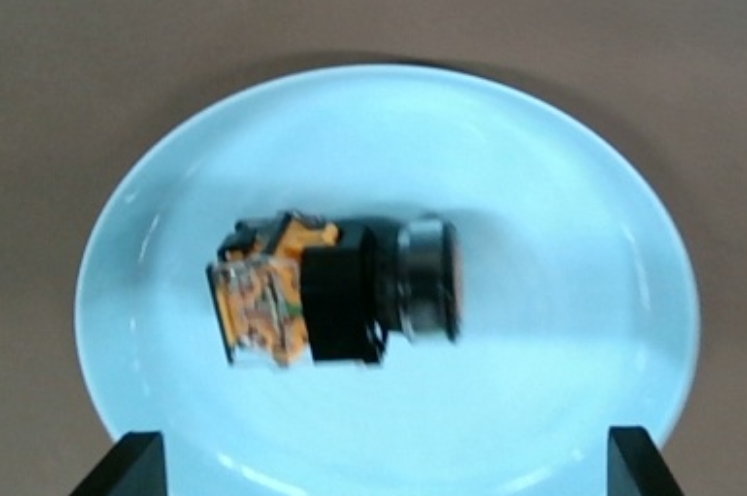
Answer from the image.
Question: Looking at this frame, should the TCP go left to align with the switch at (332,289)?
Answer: yes

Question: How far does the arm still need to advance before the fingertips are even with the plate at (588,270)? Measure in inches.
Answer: 2.9 in

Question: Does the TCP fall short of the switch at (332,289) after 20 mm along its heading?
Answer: yes

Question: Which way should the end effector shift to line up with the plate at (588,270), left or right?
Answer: right

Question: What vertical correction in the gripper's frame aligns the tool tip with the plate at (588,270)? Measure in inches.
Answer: 0.9 in up

